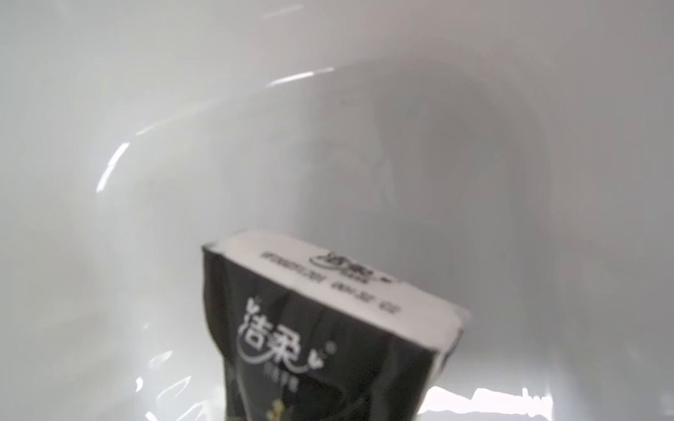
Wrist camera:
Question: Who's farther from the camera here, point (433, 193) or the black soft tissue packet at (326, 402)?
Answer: point (433, 193)

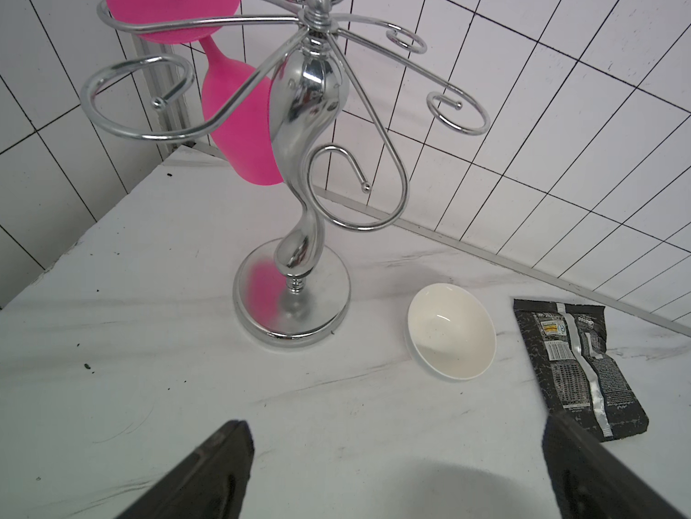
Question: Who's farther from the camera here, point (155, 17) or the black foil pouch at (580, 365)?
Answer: the black foil pouch at (580, 365)

